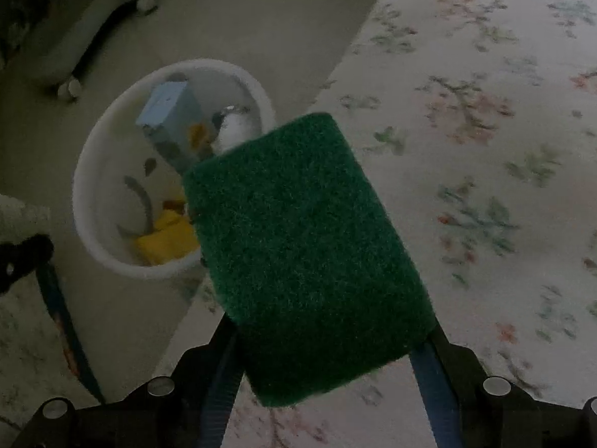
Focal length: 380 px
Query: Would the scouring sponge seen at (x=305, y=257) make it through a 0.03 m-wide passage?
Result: No
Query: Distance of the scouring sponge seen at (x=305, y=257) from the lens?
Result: Approx. 3.5 in
